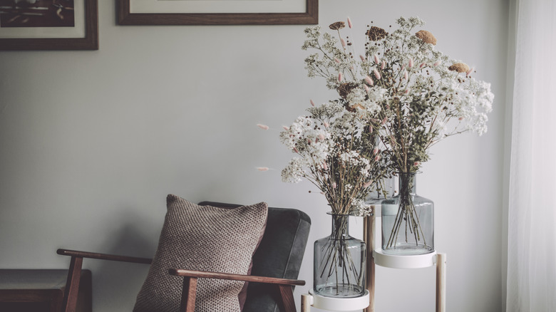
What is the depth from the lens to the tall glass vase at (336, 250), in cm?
160.2
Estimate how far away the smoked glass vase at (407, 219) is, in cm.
162.9
